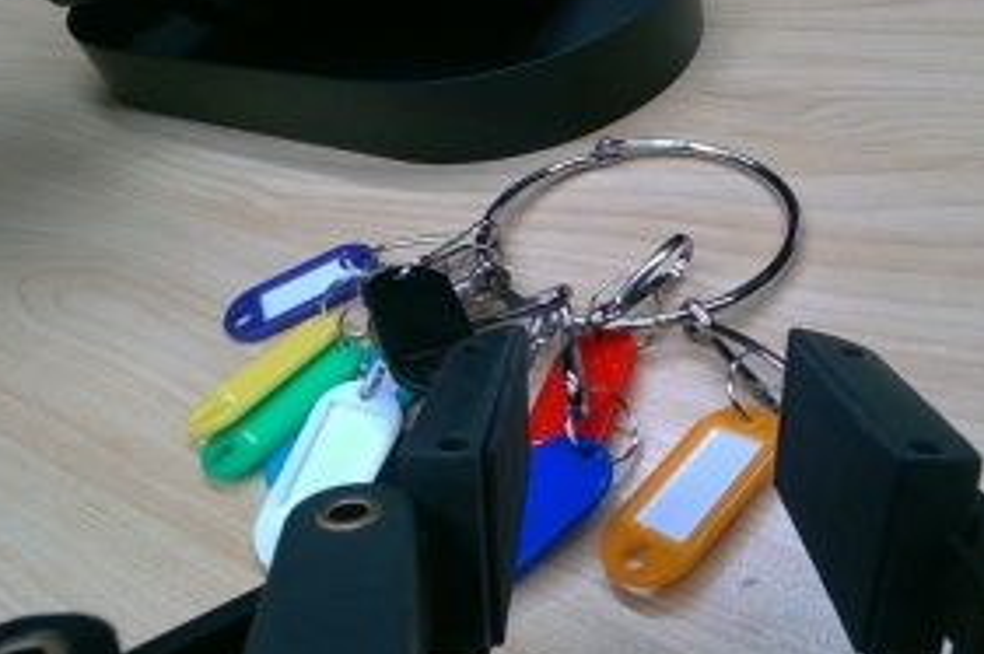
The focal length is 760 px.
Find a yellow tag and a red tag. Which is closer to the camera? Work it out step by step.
Yellow tag: pixel (663, 529), depth: about 14.8 cm
Red tag: pixel (607, 347), depth: about 17.8 cm
Depths: 14.8 < 17.8
Answer: yellow tag
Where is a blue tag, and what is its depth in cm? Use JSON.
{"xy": [572, 470], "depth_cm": 15.5}
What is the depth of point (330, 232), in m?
0.240
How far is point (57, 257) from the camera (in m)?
0.258
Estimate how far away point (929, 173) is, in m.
0.210
